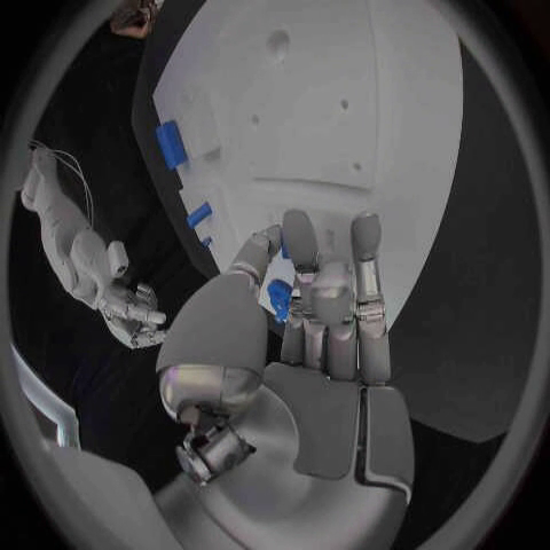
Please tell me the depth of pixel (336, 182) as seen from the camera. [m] Looks like 0.099m.
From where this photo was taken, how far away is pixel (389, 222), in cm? The camera is 9.5cm from pixel (389, 222).
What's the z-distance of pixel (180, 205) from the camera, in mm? About 308mm.
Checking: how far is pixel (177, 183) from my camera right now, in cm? Roughly 27.2cm.
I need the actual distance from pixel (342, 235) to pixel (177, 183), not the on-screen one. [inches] Best guess: 13.1in.
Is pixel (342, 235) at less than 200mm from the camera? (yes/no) Yes.
